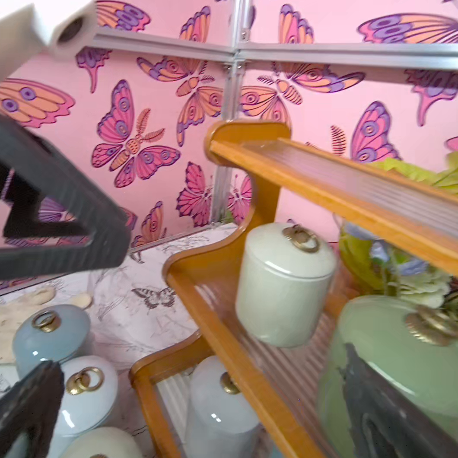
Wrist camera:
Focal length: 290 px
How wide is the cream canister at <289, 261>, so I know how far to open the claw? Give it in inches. 2.7
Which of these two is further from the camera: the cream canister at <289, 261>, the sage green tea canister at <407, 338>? cream canister
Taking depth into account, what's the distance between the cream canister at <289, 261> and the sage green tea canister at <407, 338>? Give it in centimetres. 8.2
